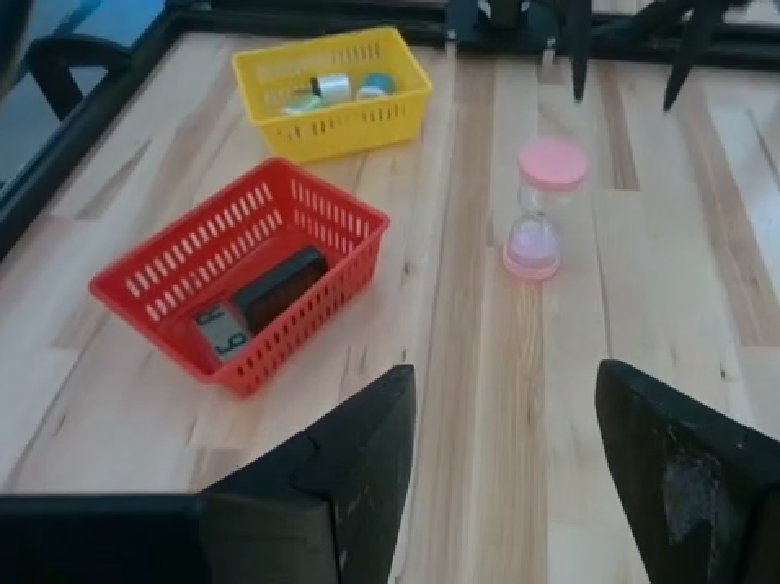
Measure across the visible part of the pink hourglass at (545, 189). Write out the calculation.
Physical size ≈ 10.3 cm
Opposite edges: (519, 278), (560, 138)
Size in pixels = √((560 − 519)² + (278 − 138)²) = 146 px
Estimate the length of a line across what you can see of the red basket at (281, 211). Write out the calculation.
Physical size ≈ 11.6 cm
Opposite edges: (195, 209), (314, 332)
Size in pixels = √((314 − 195)² + (332 − 209)²) = 171 px
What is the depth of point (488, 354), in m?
0.357
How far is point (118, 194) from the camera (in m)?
0.435
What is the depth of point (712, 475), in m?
0.066
